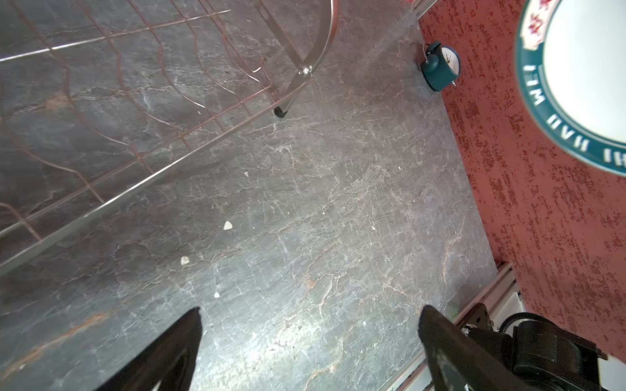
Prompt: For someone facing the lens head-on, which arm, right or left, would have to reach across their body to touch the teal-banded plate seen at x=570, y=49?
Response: Right

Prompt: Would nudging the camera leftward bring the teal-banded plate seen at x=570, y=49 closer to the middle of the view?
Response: No

